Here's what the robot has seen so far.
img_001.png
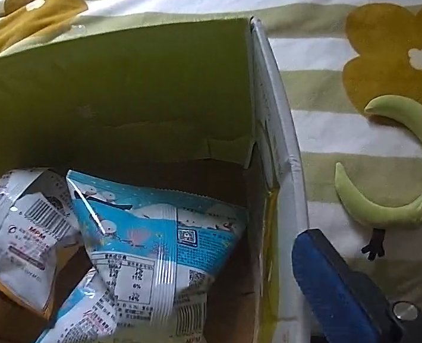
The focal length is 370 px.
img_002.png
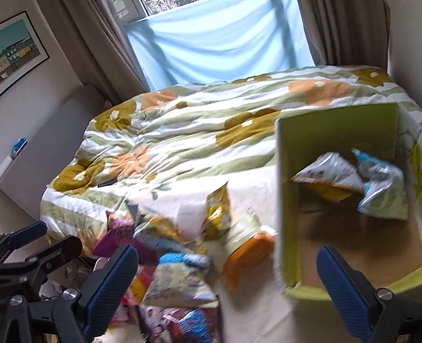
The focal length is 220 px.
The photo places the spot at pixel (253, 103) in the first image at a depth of 22.6 centimetres.
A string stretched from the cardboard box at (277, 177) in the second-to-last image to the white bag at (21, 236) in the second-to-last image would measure 15.0 centimetres.
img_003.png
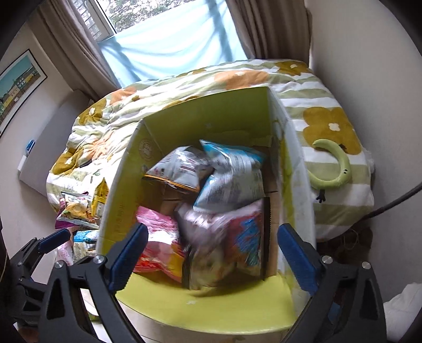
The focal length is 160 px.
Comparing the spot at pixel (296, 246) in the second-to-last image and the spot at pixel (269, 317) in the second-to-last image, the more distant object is the spot at pixel (296, 246) in the second-to-last image.
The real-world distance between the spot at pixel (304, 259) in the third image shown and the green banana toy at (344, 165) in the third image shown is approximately 50.0 centimetres.
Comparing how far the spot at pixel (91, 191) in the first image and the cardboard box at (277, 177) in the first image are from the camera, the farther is the spot at pixel (91, 191) in the first image.
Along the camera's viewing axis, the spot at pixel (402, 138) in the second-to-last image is 28.8 centimetres out.
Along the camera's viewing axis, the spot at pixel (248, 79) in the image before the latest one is 126.4 centimetres out.
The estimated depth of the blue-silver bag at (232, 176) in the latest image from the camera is 21.2 centimetres.
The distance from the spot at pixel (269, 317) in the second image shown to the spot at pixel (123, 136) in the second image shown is 120.1 centimetres.
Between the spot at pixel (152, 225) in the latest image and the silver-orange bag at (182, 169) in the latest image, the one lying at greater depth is the silver-orange bag at (182, 169) in the latest image.
